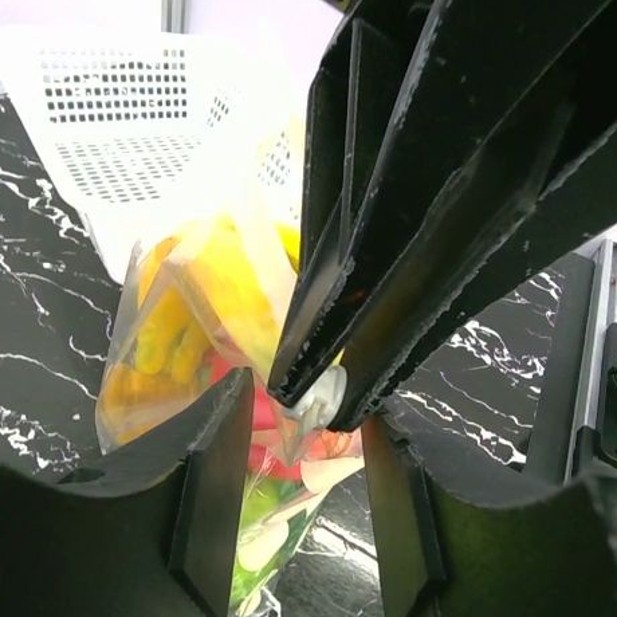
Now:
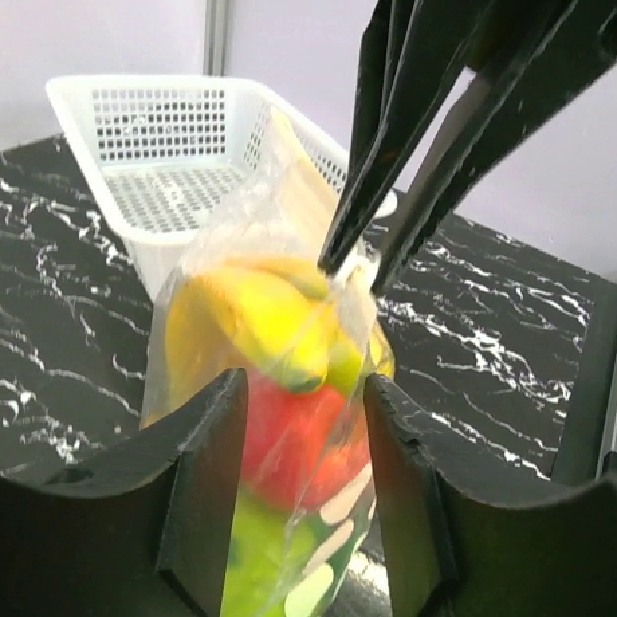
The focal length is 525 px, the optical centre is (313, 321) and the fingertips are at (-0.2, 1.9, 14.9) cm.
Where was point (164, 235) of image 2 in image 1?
[122, 205]
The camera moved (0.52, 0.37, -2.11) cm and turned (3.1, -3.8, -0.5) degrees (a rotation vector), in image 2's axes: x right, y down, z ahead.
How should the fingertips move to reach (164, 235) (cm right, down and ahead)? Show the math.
Match in image 1: (122, 205)
Lens distortion: small
Corrected for the turn = (122, 205) rotated by (-3.1, 3.8, 0.5) degrees = (163, 235)
Parallax in x = 163 − 164 = -1 px, too small to triangulate
Estimated depth ≈ 38.3 cm
Right of the camera = (x − centre x) × depth ÷ focal length = (164 − 313) × 38.3 ÷ 525 = -10.9 cm
Down from the camera = (y − centre y) × depth ÷ focal length = (235 − 321) × 38.3 ÷ 525 = -6.3 cm
Offset = (right, down, depth) − fingertips = (-10.9, -6.3, 38.3) − (-0.2, 1.9, 14.9) = (-10.7, -8.2, 23.4) cm
Between the fingers? no
